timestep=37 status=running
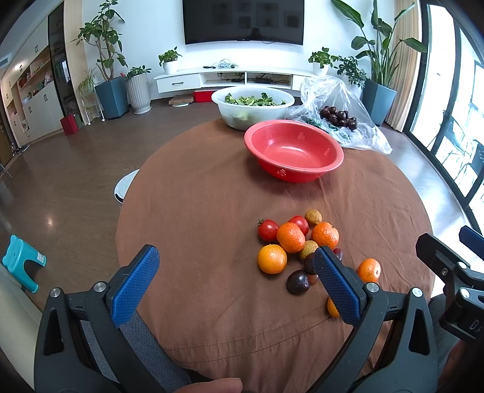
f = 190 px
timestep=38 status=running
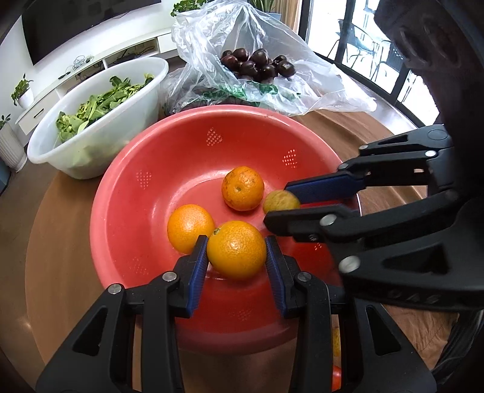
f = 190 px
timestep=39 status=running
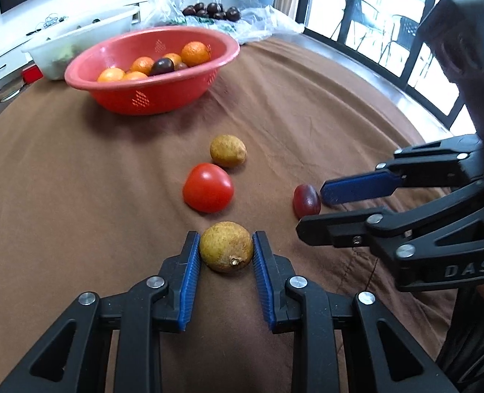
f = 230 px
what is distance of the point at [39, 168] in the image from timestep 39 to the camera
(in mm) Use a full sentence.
The camera sees the point at [39, 168] in the image from timestep 39 at a depth of 156mm.

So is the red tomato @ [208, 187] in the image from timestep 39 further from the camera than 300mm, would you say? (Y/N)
N

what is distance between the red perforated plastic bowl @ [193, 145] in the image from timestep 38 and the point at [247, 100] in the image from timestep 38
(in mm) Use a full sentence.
The real-world distance between the red perforated plastic bowl @ [193, 145] in the image from timestep 38 and the point at [247, 100] in the image from timestep 38 is approximately 75mm.

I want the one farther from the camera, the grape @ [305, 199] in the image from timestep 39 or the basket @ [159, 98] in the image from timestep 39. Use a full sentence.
Given the grape @ [305, 199] in the image from timestep 39 and the basket @ [159, 98] in the image from timestep 39, the farther one from the lens is the basket.

